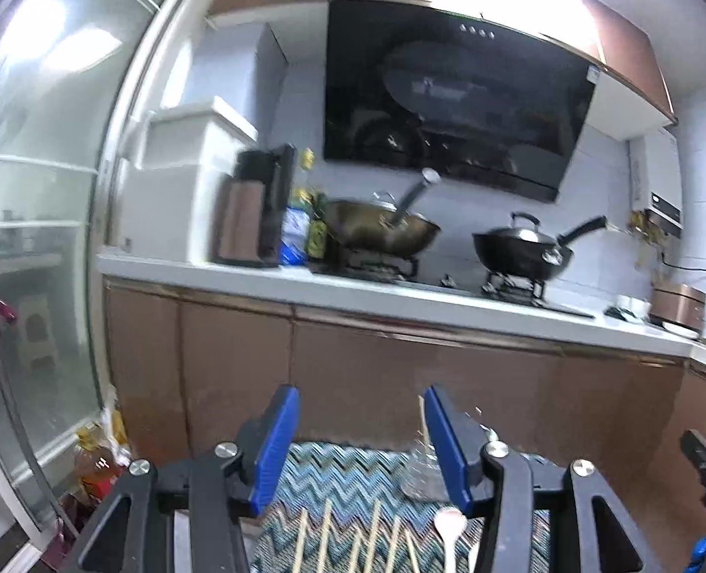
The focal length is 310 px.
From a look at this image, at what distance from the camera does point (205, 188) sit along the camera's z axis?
0.57 metres

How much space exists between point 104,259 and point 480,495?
0.84 metres

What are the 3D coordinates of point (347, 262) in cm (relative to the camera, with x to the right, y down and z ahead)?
(-1.7, -7.2, 92.7)

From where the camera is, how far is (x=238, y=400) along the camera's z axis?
593 millimetres

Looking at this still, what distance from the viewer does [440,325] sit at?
53.8 centimetres

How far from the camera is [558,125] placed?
746 mm

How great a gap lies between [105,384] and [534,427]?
1.24 m

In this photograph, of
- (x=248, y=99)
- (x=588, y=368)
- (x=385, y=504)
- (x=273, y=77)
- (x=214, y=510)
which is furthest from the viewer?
(x=273, y=77)

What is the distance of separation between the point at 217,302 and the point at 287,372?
19.7 centimetres

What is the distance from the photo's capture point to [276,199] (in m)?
0.57

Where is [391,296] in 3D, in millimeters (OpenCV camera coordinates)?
(68, 17, 534)

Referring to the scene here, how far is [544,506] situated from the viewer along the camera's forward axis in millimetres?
57

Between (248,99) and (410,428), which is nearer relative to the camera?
(410,428)

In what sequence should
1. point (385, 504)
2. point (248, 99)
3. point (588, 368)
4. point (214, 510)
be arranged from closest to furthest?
1. point (214, 510)
2. point (385, 504)
3. point (588, 368)
4. point (248, 99)

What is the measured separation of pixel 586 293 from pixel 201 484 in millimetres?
1447

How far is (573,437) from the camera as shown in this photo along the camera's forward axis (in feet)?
1.80

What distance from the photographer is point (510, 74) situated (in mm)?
666

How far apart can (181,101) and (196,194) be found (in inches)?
21.93

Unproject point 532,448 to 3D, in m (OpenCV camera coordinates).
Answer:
(0.426, 0.377, 0.560)

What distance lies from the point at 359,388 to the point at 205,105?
685 mm

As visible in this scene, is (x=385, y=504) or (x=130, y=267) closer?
(x=385, y=504)

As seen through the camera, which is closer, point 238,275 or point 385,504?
point 385,504

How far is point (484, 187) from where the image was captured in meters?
1.04
